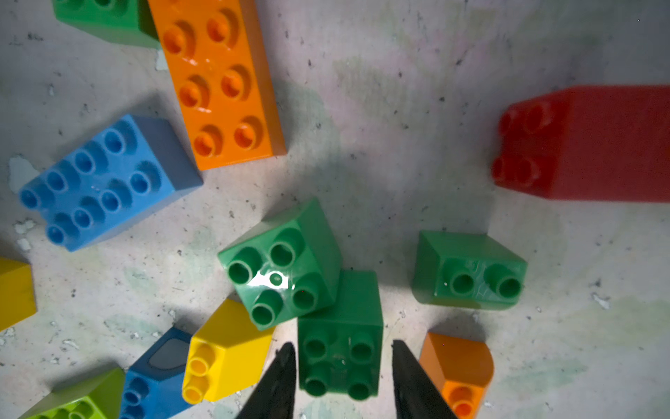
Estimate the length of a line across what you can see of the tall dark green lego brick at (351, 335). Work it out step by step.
Actual size ≈ 3.0 cm
Opposite edges: (298, 334), (382, 336)
Size in the image = √((382 - 298)² + (336 - 334)²) = 84 px
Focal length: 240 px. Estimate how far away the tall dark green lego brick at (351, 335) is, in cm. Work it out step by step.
Distance from the camera = focal length × actual size / size in the image = 240 × 3.0 / 84 = 8.6 cm
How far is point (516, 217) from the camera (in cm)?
10.8
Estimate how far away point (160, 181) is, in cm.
9.7
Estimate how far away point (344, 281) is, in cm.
10.8
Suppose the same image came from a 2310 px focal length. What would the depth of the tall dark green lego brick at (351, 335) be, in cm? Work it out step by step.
Distance from the camera = focal length × actual size / size in the image = 2310 × 3.0 / 84 = 82.5 cm
